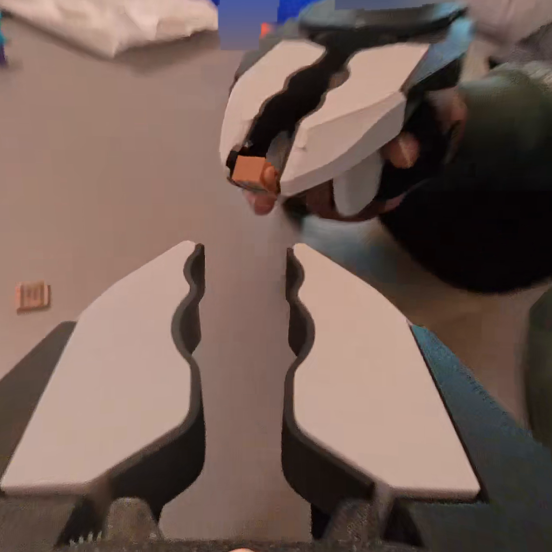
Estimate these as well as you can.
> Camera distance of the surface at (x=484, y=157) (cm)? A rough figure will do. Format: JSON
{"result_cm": 28}
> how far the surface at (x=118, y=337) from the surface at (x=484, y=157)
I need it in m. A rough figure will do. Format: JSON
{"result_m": 0.27}
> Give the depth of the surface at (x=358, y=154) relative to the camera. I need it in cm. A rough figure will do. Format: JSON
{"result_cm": 15}
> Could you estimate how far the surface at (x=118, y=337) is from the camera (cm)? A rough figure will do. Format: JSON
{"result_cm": 9}
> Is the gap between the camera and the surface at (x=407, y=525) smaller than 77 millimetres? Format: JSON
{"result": true}
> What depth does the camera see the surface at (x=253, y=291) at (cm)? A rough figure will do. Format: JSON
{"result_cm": 27}
